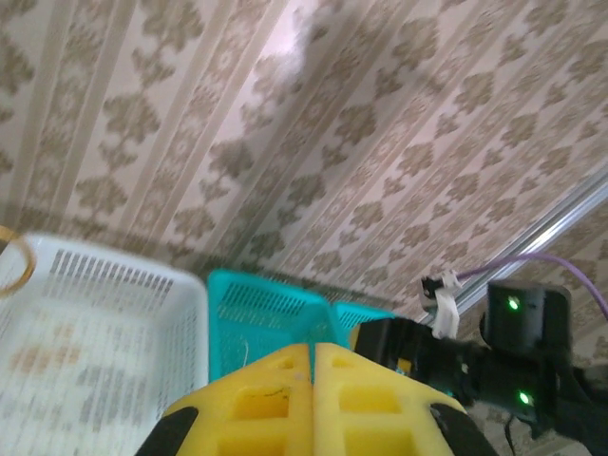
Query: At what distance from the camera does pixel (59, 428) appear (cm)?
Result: 43.7cm
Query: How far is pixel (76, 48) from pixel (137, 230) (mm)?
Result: 274mm
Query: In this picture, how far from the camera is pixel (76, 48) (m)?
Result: 0.408m
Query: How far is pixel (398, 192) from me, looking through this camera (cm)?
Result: 67.8cm
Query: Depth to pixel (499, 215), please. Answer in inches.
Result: 31.3in
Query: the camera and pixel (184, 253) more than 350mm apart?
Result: Yes
